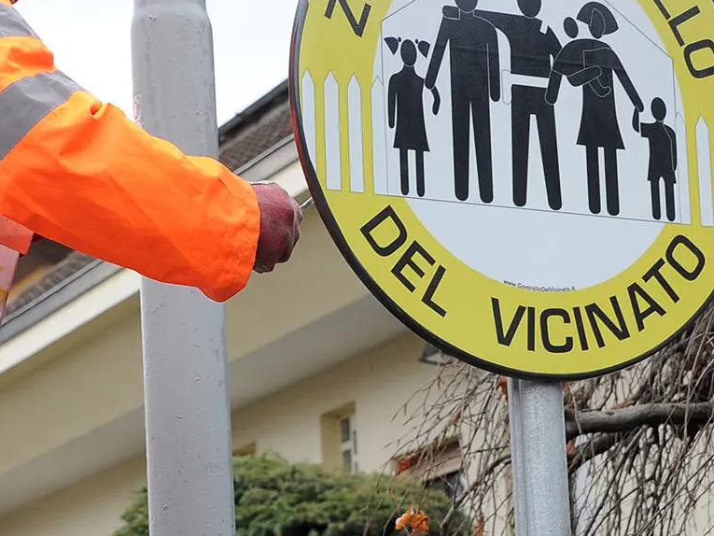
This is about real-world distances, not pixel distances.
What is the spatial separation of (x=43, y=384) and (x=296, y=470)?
592cm

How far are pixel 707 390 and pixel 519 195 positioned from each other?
1720 millimetres

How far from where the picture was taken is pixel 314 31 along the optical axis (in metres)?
2.35

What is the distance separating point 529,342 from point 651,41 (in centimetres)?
44

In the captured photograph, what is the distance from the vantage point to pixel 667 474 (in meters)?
4.02

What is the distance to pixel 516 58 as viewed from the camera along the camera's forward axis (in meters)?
2.46

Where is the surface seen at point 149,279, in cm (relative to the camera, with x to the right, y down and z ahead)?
(-32, 2, 316)

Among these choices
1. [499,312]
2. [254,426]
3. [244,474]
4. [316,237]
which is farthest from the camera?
[254,426]

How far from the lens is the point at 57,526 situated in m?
16.9

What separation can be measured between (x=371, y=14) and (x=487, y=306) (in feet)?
1.20

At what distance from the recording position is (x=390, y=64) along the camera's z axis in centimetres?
240

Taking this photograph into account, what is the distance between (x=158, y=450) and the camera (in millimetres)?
3473

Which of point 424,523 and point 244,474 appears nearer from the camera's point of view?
point 424,523

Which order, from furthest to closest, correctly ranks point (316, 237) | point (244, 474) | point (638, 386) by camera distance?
1. point (316, 237)
2. point (244, 474)
3. point (638, 386)

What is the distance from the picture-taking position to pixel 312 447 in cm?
1275

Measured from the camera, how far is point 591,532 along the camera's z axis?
4.21 meters

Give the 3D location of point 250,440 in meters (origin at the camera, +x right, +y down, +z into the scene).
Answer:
(-0.72, 1.16, 13.65)

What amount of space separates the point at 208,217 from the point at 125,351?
10637 mm

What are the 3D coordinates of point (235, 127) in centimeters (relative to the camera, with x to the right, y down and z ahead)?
(-77, -89, 1292)

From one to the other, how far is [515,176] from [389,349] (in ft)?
31.5

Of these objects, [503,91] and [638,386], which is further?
[638,386]

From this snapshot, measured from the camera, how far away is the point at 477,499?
4331 mm
